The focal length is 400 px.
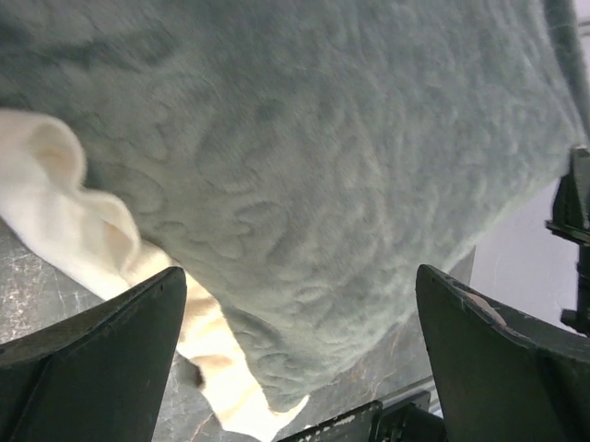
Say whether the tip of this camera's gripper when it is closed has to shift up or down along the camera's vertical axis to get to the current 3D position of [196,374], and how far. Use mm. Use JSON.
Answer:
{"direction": "down", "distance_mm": 90}

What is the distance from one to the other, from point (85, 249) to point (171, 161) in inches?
2.38

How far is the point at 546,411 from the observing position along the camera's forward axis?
6.7 cm

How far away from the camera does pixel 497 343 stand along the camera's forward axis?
0.083 metres

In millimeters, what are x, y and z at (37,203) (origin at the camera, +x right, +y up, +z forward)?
(-112, 7, 175)

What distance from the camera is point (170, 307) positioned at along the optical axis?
12.9cm

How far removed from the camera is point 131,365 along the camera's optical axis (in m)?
0.101

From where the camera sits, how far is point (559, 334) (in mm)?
80

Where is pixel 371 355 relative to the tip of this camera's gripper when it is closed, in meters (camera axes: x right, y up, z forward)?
(0.093, -0.148, 0.341)

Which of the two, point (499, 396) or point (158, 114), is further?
point (158, 114)

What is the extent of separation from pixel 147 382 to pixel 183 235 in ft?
0.401

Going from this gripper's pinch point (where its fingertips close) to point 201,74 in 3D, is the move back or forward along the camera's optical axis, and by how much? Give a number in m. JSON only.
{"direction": "forward", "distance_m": 0.058}

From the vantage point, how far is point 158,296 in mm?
119

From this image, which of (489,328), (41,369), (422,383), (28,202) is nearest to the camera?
(41,369)

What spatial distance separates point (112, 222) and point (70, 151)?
0.125ft

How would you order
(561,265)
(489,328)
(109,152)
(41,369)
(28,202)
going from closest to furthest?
(41,369)
(489,328)
(28,202)
(109,152)
(561,265)

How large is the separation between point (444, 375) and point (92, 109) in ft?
0.612

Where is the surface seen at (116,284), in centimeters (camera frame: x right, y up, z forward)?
(-9.3, -3.3, 20.8)

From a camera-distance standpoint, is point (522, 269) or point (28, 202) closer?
point (28, 202)

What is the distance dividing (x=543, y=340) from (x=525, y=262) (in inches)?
32.09

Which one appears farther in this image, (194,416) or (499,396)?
(194,416)

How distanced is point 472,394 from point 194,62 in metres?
0.191

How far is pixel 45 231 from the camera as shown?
181 mm

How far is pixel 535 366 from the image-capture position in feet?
0.229

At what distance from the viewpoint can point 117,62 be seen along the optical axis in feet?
0.621

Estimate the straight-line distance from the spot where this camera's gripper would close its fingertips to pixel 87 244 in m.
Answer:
0.111

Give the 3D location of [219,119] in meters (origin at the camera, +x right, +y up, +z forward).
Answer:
(-0.040, 0.055, 0.216)
